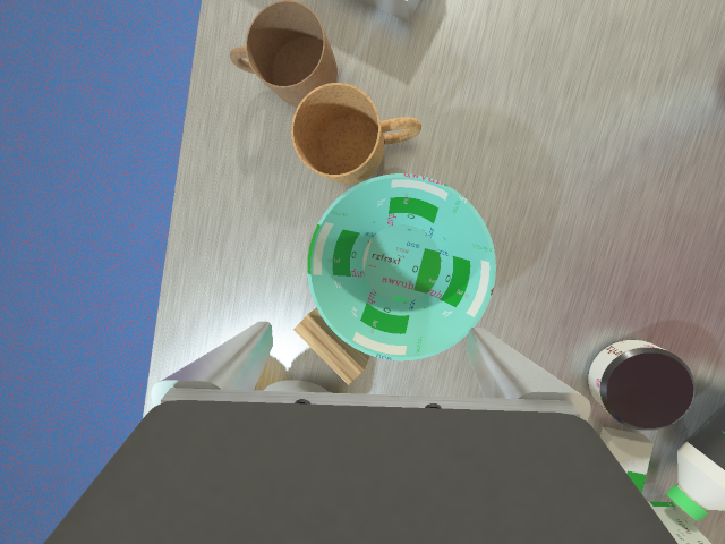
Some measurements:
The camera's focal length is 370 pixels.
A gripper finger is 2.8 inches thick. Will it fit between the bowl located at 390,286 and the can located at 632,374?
Yep
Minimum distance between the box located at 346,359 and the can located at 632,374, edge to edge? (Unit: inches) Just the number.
9.3
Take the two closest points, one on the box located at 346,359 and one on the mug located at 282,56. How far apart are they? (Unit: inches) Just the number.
8.8
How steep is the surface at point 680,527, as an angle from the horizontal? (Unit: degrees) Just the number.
90
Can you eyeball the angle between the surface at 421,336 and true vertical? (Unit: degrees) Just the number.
29
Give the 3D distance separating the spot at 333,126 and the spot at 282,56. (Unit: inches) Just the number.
3.8
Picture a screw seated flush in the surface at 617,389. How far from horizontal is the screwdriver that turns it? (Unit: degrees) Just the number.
90
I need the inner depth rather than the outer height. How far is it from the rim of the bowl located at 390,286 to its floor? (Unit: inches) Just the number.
2.8
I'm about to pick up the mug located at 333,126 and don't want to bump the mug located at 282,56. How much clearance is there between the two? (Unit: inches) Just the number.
0.8
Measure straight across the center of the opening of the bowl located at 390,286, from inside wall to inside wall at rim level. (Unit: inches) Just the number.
6.7
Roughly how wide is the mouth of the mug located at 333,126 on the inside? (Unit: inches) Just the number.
3.1
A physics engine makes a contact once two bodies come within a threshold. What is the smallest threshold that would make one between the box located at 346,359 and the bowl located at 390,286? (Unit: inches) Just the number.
0.8
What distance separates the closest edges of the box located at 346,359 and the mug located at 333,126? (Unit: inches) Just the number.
5.5
